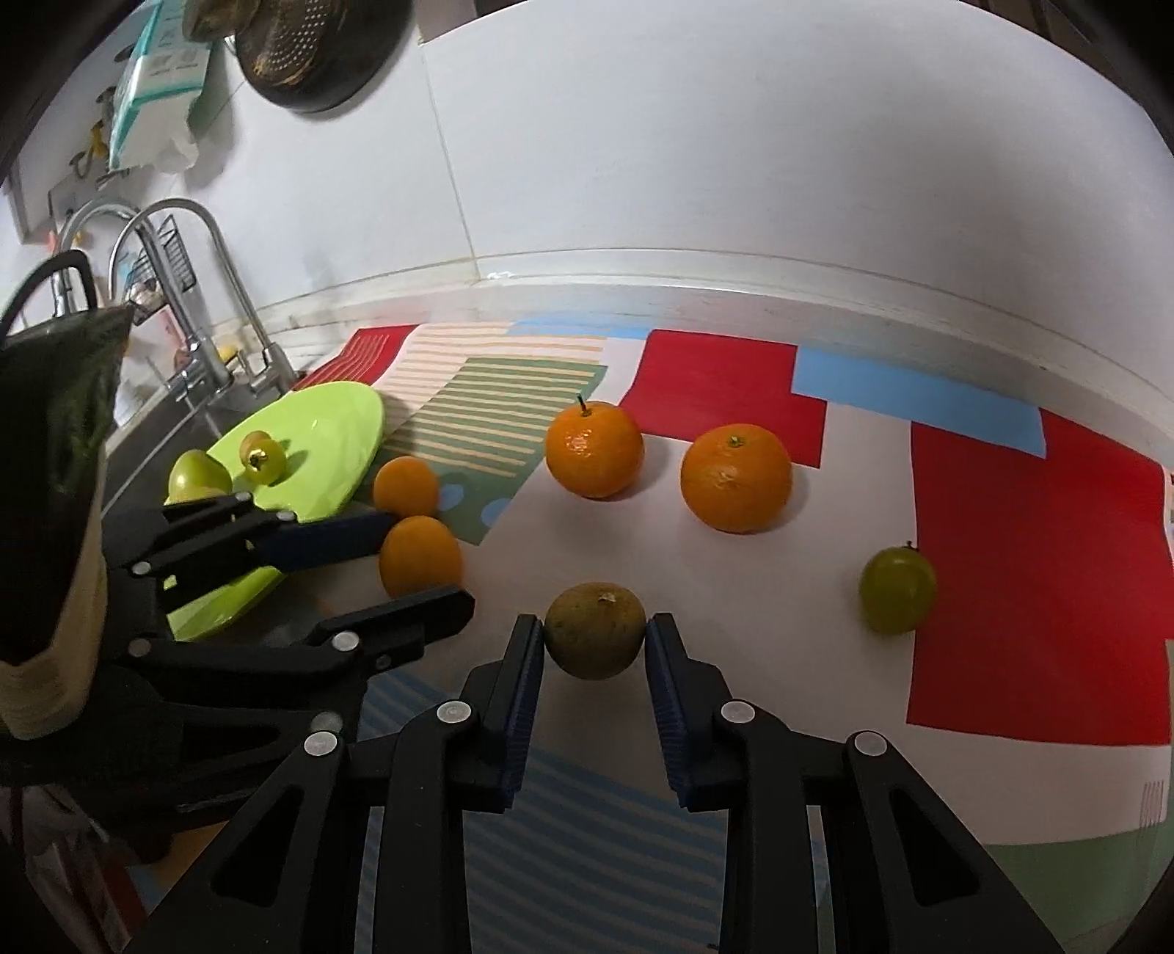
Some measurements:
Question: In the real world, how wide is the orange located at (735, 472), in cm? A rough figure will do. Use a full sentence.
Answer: A gripper closing on the orange located at (735, 472) needs an opening of about 4 cm.

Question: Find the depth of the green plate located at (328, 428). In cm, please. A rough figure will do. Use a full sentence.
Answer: Seen from the camera, the green plate located at (328, 428) lies at a depth of 26 cm.

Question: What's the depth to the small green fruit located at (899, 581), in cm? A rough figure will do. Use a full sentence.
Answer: From the lens, the small green fruit located at (899, 581) is about 12 cm away.

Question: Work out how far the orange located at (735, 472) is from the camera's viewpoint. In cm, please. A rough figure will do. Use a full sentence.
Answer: From the lens, the orange located at (735, 472) is about 15 cm away.

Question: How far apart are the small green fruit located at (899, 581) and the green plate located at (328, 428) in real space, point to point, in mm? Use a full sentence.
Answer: Taking depth into account, the small green fruit located at (899, 581) and the green plate located at (328, 428) are 316 mm apart.

